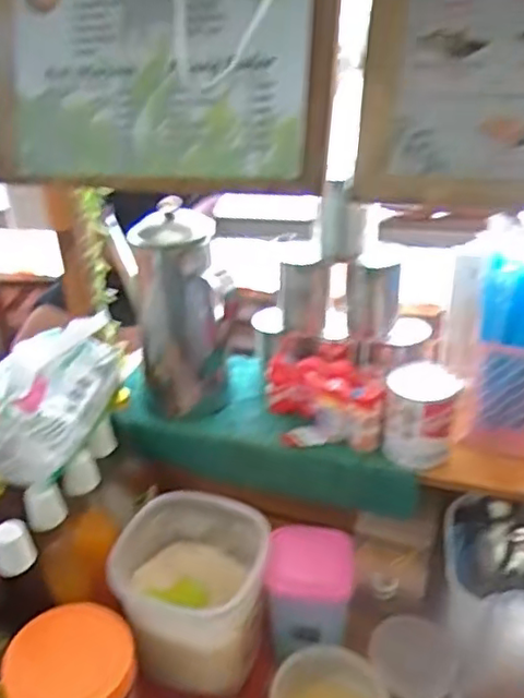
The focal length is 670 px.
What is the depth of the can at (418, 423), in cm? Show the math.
Endpoints: (422, 361), (422, 471)
Physical size ≈ 12.6 cm
Size in the image = 471 - 361 = 110 px
Depth = focal length * physical size / size in the image = 670 * 12.6 / 110 = 76.7 cm
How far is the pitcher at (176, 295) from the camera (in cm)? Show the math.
Endpoints: (167, 197), (184, 417)
Physical size ≈ 28.4 cm
Size in the image = sqrt((184 - 167)^2 + (417 - 197)^2) = 221 px
Depth = focal length * physical size / size in the image = 670 * 28.4 / 221 = 86.1 cm
